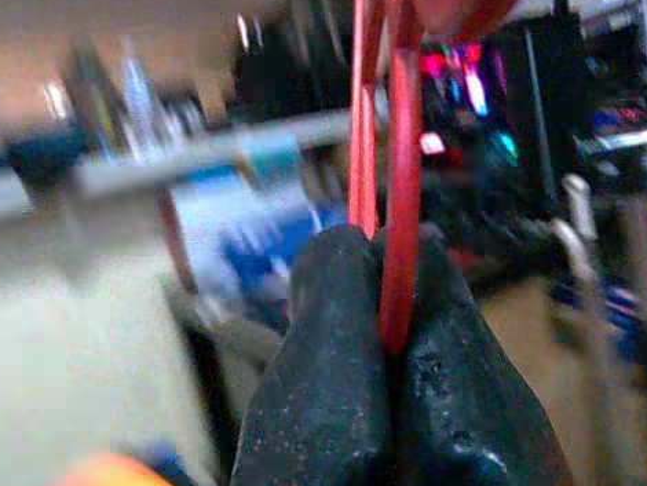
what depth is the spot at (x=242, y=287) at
about 44.0 inches
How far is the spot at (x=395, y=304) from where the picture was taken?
about 2.7 inches
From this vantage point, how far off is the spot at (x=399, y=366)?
about 2.6 inches
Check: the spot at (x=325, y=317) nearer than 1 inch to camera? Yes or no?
no
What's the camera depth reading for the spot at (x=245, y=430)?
about 2.4 inches
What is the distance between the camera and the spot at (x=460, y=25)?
about 2.4 inches
